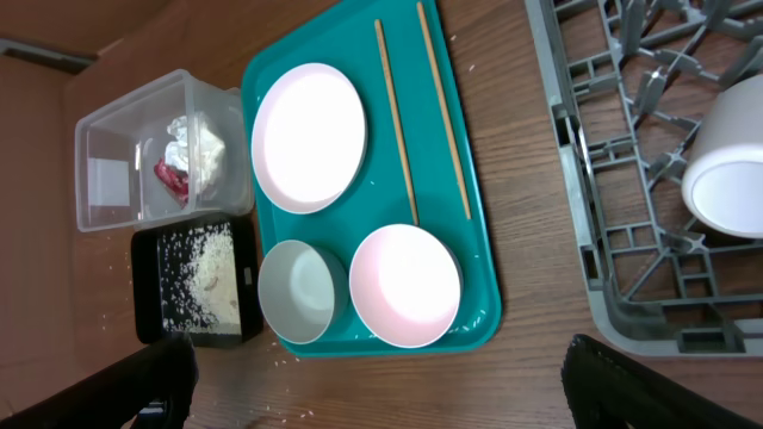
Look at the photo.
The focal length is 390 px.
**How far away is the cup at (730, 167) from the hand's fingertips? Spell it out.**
two hundred twenty-two millimetres

